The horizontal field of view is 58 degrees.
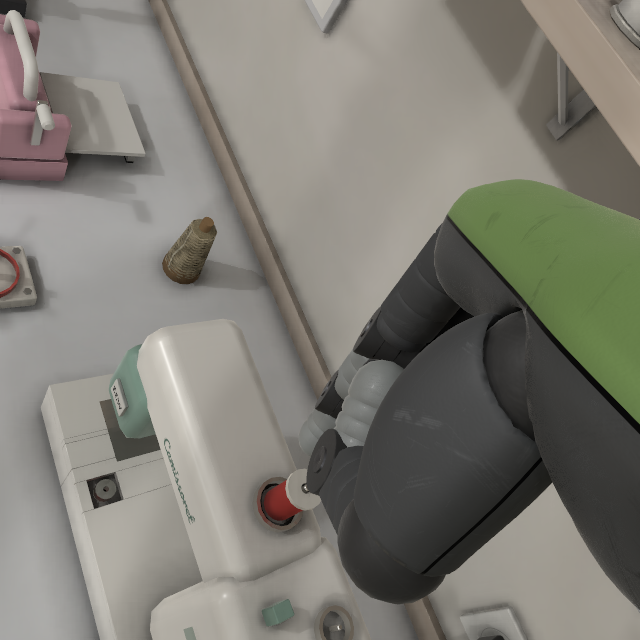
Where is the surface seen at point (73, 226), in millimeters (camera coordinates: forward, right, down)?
(807, -345, -131)

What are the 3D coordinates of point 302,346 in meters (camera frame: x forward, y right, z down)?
(0.884, -0.027, 0.041)

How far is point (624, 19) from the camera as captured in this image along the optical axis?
315 mm

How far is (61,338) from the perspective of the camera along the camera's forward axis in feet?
2.362

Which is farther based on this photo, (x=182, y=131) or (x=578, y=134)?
(x=182, y=131)

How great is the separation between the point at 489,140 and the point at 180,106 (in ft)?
2.118

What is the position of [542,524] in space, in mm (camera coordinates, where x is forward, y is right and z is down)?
(608, 234, 216)

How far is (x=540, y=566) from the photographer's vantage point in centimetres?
61.7

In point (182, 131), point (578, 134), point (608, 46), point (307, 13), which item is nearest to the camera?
point (608, 46)

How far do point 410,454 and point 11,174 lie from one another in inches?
33.26

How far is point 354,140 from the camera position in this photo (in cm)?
75.7

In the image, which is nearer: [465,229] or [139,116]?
[465,229]

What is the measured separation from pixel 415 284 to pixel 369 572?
0.071 meters

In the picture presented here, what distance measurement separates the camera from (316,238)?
84.4cm

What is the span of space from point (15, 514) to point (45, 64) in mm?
706

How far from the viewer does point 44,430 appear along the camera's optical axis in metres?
0.657

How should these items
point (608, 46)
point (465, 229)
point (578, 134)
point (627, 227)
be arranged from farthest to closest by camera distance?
1. point (578, 134)
2. point (608, 46)
3. point (465, 229)
4. point (627, 227)

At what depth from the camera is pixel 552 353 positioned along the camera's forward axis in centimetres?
7.4

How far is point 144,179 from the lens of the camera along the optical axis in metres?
0.915

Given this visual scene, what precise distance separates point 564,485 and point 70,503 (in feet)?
2.073

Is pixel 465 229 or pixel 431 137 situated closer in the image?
pixel 465 229

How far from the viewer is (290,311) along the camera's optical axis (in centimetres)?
89.7

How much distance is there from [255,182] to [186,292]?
0.230 metres
